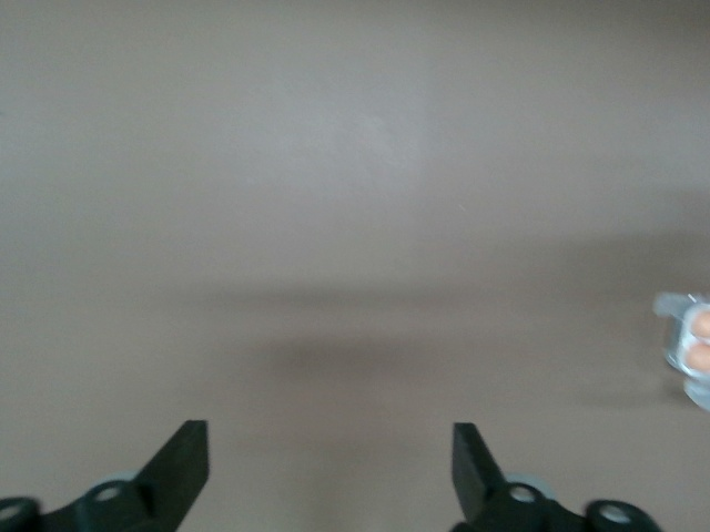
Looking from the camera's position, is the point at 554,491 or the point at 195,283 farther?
the point at 554,491

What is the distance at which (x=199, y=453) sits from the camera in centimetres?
15.0

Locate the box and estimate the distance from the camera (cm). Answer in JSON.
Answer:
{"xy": [691, 344], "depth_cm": 57.6}

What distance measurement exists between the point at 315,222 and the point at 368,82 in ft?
0.607

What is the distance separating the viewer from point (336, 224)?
0.558m

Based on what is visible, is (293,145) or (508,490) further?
(293,145)

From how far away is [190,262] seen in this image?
55.9 centimetres

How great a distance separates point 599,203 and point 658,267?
0.417 ft

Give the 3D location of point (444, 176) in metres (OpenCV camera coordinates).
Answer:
(0.110, -0.121, 0.553)

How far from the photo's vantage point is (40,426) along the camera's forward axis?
588 mm

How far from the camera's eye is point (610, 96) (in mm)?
543

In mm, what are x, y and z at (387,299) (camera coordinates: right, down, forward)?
(39, 39, 578)

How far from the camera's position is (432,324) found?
58.7 cm

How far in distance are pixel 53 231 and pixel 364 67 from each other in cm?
44.4

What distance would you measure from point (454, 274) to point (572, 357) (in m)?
0.213

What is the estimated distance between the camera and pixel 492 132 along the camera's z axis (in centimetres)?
54.5

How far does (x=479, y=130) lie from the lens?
0.544 metres

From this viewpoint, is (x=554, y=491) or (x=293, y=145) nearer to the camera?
(x=293, y=145)
